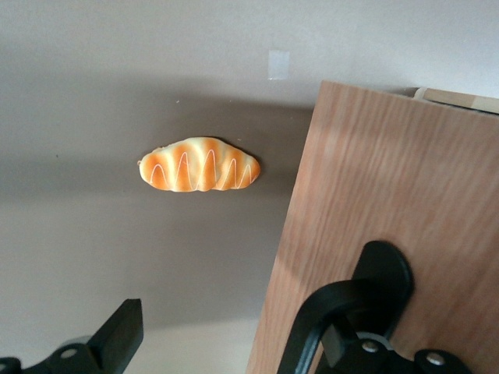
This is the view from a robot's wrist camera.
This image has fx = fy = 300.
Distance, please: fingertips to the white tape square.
266 millimetres
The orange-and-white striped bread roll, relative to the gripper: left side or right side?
left
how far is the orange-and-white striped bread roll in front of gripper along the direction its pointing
171 millimetres
